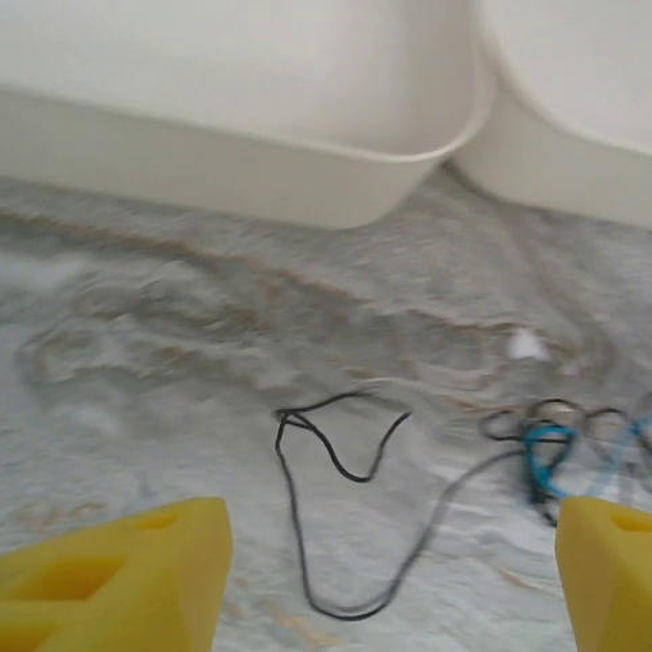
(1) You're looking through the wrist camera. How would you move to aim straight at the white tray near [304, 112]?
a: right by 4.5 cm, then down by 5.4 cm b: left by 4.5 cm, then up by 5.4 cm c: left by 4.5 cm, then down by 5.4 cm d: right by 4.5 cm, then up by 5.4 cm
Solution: b
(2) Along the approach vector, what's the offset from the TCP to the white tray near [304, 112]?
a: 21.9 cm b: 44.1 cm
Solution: a
